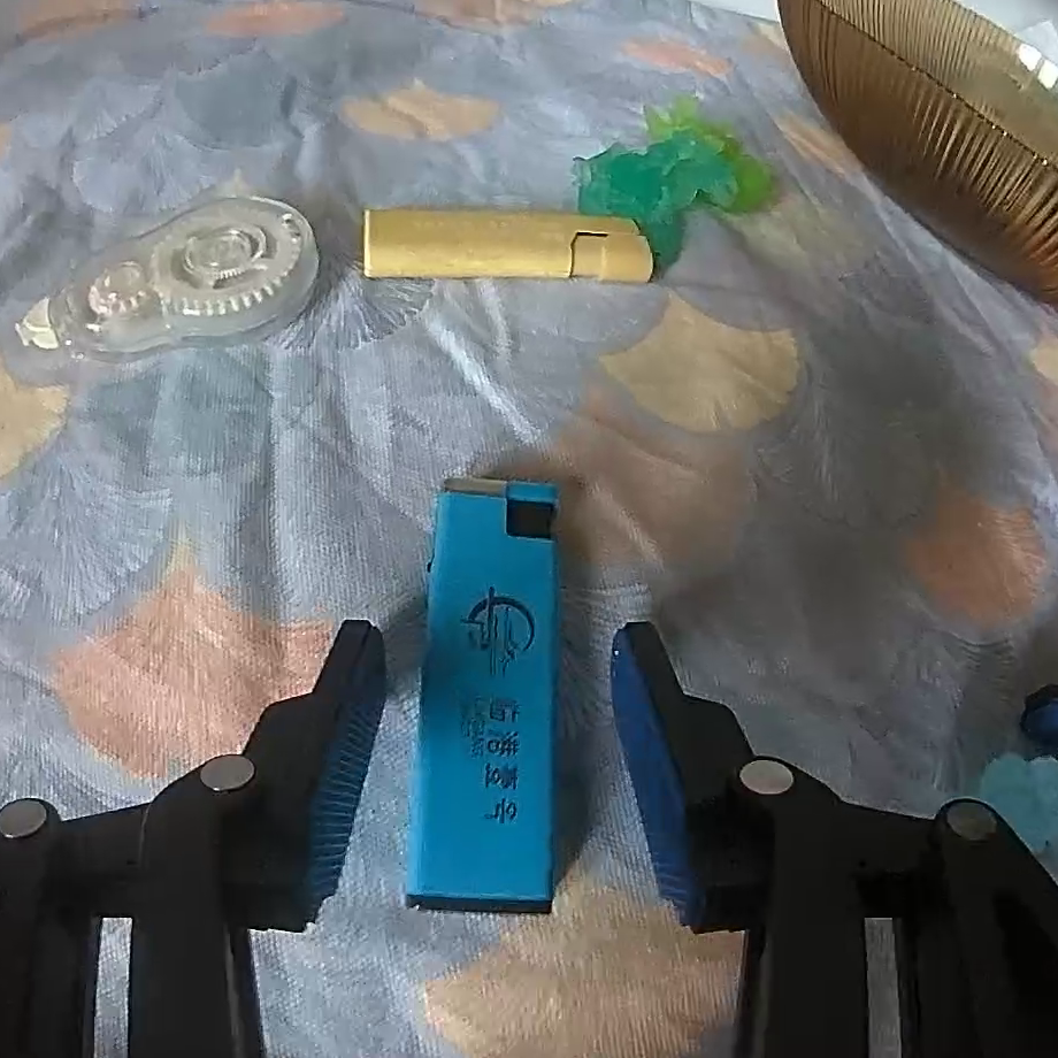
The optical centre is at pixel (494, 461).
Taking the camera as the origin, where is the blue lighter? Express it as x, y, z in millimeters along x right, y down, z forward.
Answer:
0, 35, 117
